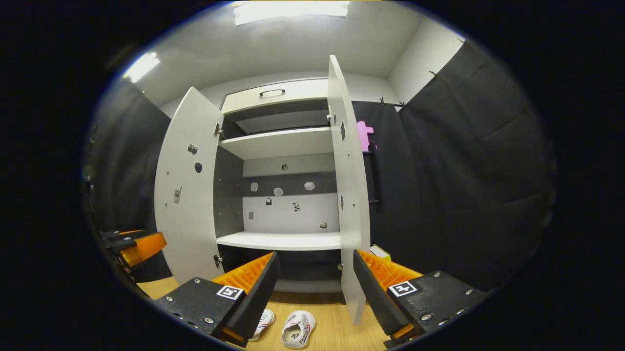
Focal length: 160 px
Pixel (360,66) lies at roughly 149.3 cm from the camera.
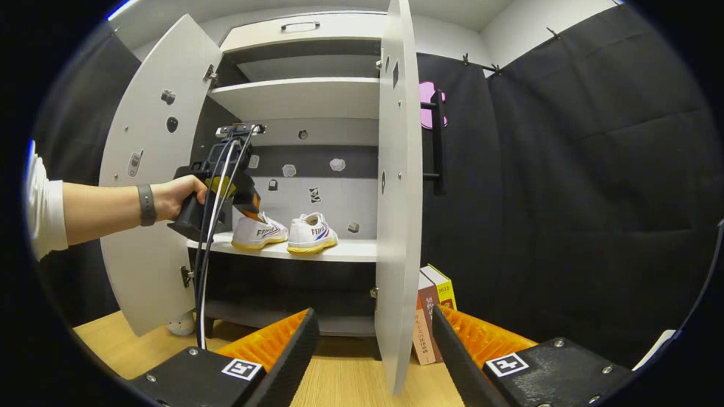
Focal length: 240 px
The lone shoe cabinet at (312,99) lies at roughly 60.5 cm from the camera.
